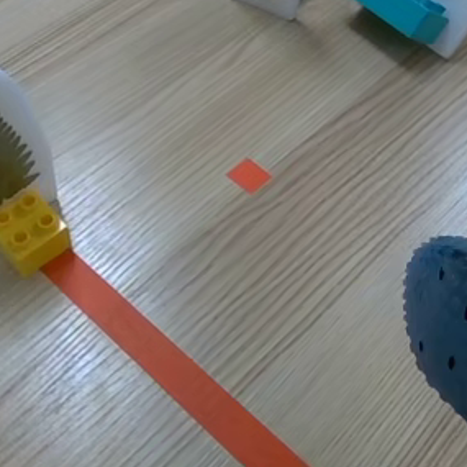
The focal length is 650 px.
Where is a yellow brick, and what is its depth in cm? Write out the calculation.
Location: (30, 231)
Edges: (6, 202), (49, 259)
Apparent span = √((49 − 6)² + (259 − 202)²) = 71 px
True span ≈ 3.8 cm
Distance = focal length × true span ÷ apparent span = 650 × 3.8 ÷ 71 = 34.8 cm
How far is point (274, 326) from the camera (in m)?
0.317
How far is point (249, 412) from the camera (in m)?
0.293
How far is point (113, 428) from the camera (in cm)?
29.1
